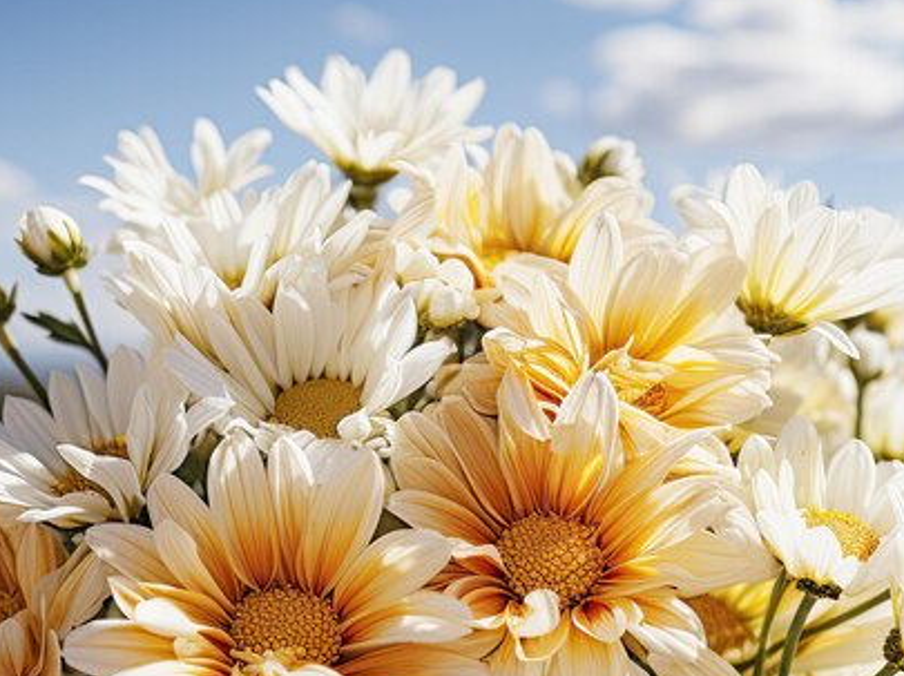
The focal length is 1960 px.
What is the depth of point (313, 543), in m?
0.346
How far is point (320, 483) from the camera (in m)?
0.344
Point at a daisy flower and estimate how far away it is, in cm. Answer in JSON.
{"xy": [273, 610], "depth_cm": 34.9}
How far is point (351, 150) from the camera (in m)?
0.451
